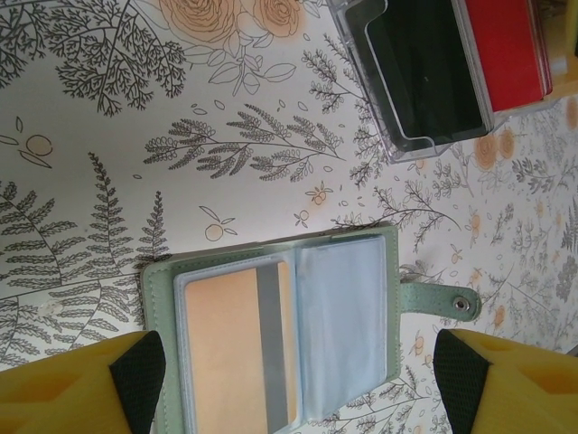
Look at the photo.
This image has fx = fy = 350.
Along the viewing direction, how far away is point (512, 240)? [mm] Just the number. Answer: 345
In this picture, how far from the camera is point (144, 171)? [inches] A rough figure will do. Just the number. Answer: 6
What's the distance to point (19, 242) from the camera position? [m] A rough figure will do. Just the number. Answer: 0.12
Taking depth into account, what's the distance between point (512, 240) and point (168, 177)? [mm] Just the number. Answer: 336
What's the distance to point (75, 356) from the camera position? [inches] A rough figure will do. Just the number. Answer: 3
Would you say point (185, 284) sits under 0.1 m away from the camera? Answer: no
